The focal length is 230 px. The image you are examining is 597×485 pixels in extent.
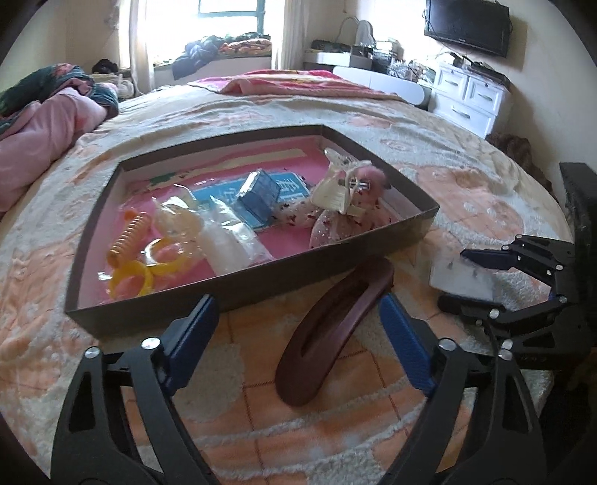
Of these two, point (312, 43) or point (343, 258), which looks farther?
point (312, 43)

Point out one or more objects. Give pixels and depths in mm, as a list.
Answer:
- small blue case (258, 198): 180 mm
- white dresser (466, 97): 996 mm
- dark maroon hair clip (328, 328): 115 mm
- shallow brown box (261, 278): 128 mm

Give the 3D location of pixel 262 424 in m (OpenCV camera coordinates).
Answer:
(-0.018, 0.095, 0.088)

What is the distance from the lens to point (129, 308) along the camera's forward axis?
9.8cm

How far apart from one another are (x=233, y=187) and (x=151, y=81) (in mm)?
2569

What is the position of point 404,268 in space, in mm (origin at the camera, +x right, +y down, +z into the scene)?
(87, 25, 173)

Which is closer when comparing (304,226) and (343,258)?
(343,258)

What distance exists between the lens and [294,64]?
2238mm

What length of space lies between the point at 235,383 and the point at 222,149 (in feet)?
0.905

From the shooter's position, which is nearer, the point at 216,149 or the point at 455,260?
the point at 455,260

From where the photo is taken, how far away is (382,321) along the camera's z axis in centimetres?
10.5

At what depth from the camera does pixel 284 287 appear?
0.144m

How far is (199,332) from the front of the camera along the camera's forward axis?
0.084 m

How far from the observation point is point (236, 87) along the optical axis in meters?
0.629

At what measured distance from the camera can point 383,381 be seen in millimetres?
105

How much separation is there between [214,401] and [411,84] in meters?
1.983

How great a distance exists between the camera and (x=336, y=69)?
189.9 cm

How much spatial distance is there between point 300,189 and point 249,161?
0.094m
